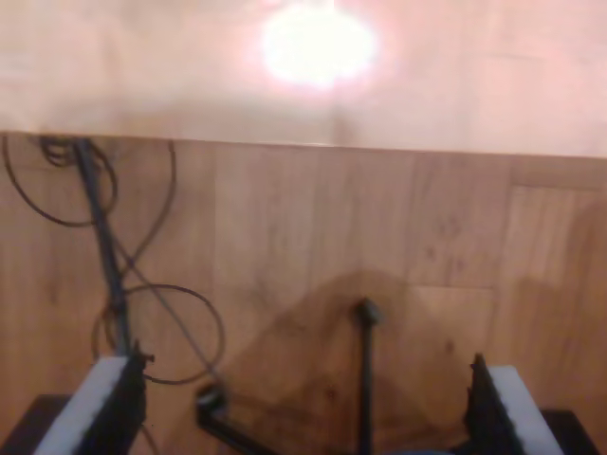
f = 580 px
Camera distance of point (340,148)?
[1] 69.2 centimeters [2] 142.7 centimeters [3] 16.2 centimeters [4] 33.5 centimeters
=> 4
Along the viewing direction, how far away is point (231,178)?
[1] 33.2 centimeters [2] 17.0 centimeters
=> 1
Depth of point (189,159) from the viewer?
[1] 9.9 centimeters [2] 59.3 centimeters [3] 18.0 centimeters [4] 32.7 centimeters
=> 4
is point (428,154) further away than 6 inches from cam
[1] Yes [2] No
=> 1
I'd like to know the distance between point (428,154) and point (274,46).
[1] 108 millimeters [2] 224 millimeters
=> 1
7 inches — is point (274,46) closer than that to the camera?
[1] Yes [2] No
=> 2
